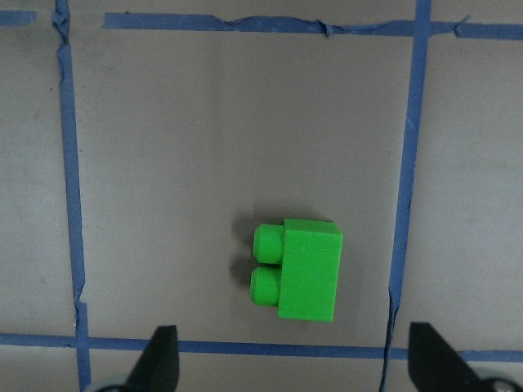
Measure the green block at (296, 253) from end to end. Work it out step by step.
Physical size ≈ 6.8 cm
Opposite edges: (291, 318), (300, 219)
Size in the image = √((300 − 291)² + (318 − 219)²) = 99 px
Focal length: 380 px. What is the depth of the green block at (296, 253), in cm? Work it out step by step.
Depth = focal length × physical size ÷ size in the image = 380 × 6.8 ÷ 99 = 26.1 cm
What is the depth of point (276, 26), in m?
0.251
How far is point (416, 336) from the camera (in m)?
0.138
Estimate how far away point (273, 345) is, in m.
0.300
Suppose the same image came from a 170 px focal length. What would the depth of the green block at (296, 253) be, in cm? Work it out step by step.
Depth = focal length × physical size ÷ size in the image = 170 × 6.8 ÷ 99 = 11.7 cm
